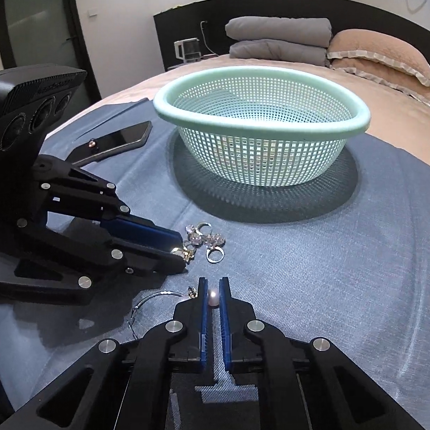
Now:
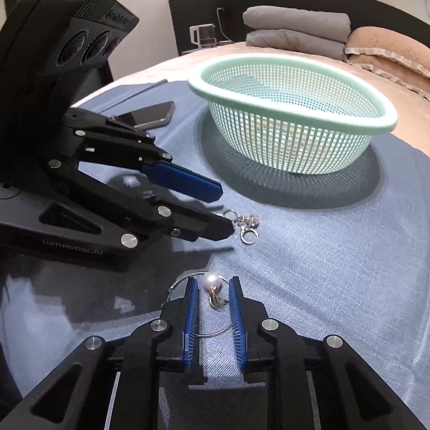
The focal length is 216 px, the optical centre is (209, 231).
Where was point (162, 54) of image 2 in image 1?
[149, 69]
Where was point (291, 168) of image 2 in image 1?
[260, 183]
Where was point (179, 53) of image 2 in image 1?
[165, 68]
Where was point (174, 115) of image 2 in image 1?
[151, 135]
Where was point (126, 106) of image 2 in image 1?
[108, 127]
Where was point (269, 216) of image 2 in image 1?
[235, 234]
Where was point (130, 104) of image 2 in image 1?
[111, 125]
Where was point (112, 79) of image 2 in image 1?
[99, 97]
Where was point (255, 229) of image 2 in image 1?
[221, 248]
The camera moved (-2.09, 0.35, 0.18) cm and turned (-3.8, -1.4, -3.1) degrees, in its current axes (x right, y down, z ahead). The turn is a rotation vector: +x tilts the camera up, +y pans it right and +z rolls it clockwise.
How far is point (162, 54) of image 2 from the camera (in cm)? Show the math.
Same point in image 1: (149, 69)
Lens distortion: too large to triangulate
Depth ≈ 157.3 cm
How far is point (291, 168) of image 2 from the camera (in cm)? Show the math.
Same point in image 1: (260, 183)
Lens distortion: too large to triangulate
Depth ≈ 16.6 cm
